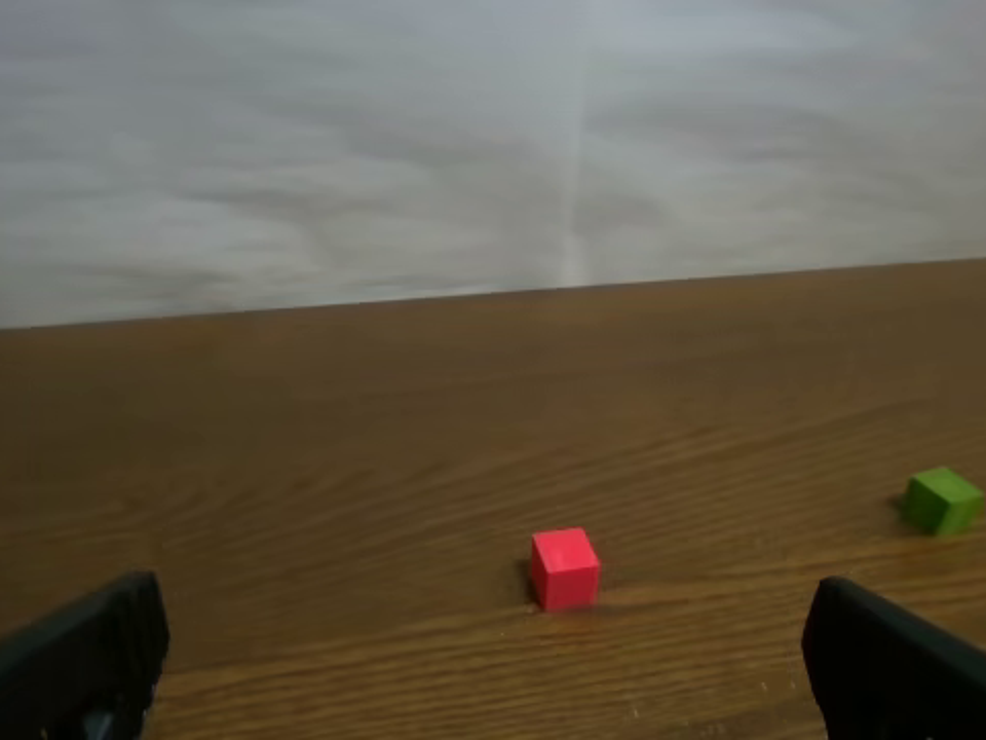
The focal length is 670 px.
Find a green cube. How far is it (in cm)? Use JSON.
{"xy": [939, 502], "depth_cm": 36.5}
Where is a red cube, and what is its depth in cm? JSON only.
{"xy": [565, 566], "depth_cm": 31.2}
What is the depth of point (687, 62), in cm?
60.1
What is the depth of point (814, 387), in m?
0.513
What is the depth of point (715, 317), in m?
0.625
